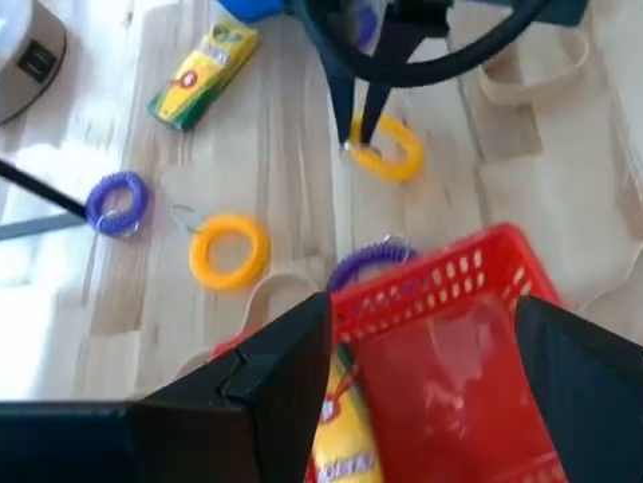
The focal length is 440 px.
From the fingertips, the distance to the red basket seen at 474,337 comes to 12.9cm.
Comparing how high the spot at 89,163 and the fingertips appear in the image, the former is higher.
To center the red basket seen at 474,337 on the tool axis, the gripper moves 3.8cm to the right and 6.9cm down.
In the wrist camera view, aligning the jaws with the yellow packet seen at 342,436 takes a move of 2.9cm to the left and 9.2cm down.
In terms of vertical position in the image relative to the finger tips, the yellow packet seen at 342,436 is further down.
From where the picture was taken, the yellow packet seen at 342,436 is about 19.4cm away.
